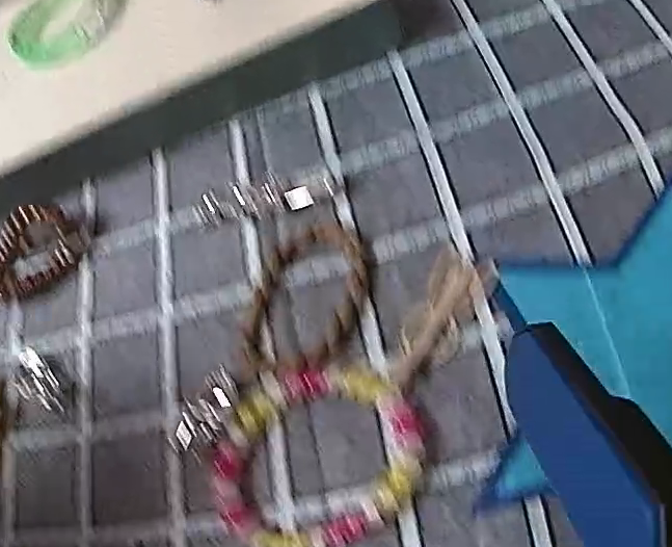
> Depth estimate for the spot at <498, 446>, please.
It's 19.5 centimeters away.
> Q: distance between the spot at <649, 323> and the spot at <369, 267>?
Roughly 10.3 centimeters.
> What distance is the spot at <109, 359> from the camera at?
Around 24.6 centimeters.
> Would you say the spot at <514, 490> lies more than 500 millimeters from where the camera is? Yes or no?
no
